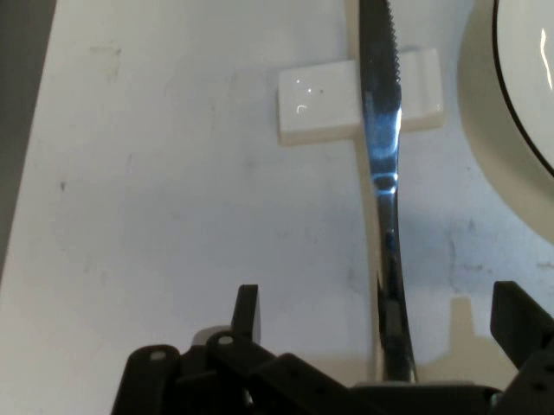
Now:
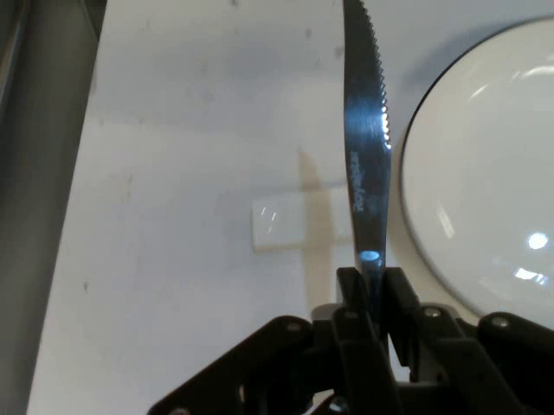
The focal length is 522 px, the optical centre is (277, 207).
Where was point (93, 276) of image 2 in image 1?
[72, 175]
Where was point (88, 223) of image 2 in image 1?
[66, 108]
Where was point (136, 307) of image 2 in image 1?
[127, 214]
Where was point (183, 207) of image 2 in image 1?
[188, 86]
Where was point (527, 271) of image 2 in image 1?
out of view
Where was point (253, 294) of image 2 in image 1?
[279, 198]
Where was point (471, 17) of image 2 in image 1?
out of view
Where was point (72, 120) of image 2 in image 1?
out of view
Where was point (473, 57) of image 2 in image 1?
out of view
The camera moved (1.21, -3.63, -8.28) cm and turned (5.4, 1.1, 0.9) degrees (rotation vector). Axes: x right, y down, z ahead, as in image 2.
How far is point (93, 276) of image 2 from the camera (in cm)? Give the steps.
Same point in image 1: (72, 175)
Lens distortion: small
With the camera's turn undone = (72, 175) rotated by (-5.4, -1.1, -0.9) degrees = (60, 228)
Disparity in y = 228 − 276 = -48 px
Pixels from centre = 228 − 207 = 21 px
Depth = (focal length × move down − pixels from centre × move ahead) / disparity = (522 × (-3.63) − 21 × (-8.28)) / (-48) = (-1894.86 − (-173.88)) / (-48) = -1720.98 / (-48) = 35.9 cm
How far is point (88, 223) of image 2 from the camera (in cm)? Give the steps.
Same point in image 1: (66, 108)
Lens distortion: small
With the camera's turn undone = (66, 108) rotated by (-5.4, -1.1, -0.9) degrees = (56, 161)
Disparity in y = 161 − 223 = -62 px
Pixels from centre = 161 − 207 = -46 px
Depth = (focal length × move down − pixels from centre × move ahead) / disparity = (522 × (-3.63) − (-46) × (-8.28)) / (-62) = (-1894.86 − 380.88) / (-62) = -2275.74 / (-62) = 36.7 cm
